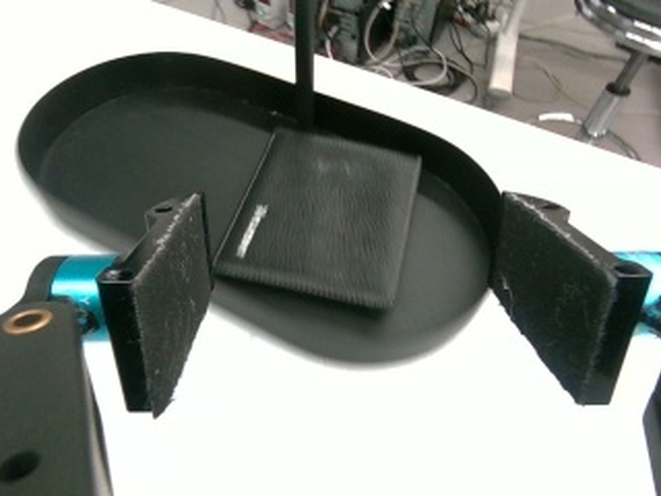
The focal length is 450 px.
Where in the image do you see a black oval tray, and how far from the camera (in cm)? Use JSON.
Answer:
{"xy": [85, 104], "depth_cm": 30.3}

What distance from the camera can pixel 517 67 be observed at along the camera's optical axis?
1539 millimetres

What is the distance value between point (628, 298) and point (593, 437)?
0.527 feet

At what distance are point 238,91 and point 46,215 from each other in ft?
0.485

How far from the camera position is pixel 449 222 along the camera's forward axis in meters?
0.266

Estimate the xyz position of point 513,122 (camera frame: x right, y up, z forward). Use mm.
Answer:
(137, 94, 340)

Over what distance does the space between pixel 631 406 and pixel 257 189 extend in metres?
0.215

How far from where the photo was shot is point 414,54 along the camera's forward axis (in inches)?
61.17

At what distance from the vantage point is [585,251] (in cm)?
8.3

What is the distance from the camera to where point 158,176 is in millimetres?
277

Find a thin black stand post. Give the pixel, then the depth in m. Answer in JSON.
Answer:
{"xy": [302, 63], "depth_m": 0.263}

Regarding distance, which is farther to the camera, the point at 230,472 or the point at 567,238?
the point at 230,472

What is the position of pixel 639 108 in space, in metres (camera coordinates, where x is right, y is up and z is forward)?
(0.956, 0.432, 1.413)

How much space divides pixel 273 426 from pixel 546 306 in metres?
0.137

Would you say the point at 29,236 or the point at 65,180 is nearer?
the point at 29,236

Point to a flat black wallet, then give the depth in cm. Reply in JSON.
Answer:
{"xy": [327, 218], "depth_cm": 24.4}

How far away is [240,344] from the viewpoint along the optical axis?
21.5cm

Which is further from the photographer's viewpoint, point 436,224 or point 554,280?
point 436,224

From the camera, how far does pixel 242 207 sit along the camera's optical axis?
24.8 cm

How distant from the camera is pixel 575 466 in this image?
19.2 centimetres
